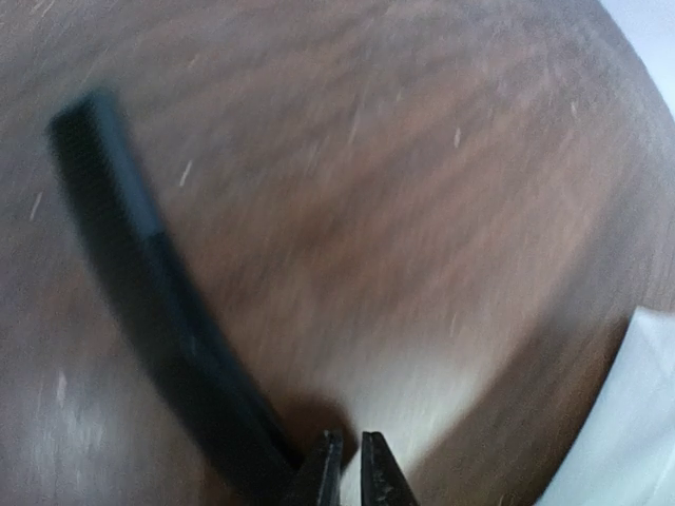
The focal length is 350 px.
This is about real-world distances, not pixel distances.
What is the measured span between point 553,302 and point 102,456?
17.2cm

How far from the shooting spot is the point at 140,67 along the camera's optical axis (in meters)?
0.091

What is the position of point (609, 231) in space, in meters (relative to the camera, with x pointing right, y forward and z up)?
(0.145, 0.159, 0.018)

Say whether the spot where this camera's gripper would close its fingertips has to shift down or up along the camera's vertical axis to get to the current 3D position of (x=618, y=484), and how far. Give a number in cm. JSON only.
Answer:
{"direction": "down", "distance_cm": 3.4}

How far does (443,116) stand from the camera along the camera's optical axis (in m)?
0.127

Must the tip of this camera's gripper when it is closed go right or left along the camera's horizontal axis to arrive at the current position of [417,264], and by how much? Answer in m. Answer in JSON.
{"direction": "right", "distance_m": 0.022}

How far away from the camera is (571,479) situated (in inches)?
4.49

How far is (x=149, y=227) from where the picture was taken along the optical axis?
8.8cm

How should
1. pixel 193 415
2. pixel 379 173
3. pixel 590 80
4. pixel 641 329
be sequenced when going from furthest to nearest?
pixel 590 80 > pixel 641 329 > pixel 379 173 > pixel 193 415

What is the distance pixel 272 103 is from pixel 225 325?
0.070 meters

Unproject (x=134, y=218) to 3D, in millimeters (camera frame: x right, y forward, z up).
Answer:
(-59, 86, 12)

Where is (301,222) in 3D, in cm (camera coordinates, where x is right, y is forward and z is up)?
(-1.3, 10.3, 1.2)

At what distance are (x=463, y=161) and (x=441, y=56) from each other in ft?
0.172

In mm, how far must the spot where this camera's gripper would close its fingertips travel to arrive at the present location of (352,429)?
6

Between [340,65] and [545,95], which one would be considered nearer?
[340,65]

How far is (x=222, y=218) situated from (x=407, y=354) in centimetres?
6.9

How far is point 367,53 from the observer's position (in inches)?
4.75

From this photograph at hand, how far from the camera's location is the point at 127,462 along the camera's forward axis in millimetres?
75

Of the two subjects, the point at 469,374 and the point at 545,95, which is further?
the point at 545,95

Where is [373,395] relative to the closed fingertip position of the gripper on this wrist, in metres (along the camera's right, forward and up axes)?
(0.007, 0.009, 0.013)

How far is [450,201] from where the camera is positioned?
0.122 meters

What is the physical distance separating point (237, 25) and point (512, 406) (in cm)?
17.5

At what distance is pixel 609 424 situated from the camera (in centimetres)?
12.0

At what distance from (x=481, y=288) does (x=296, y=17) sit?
0.405 feet

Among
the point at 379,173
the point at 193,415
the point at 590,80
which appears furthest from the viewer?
the point at 590,80

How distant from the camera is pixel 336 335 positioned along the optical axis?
0.101 meters

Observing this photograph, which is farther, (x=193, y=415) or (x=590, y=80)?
(x=590, y=80)
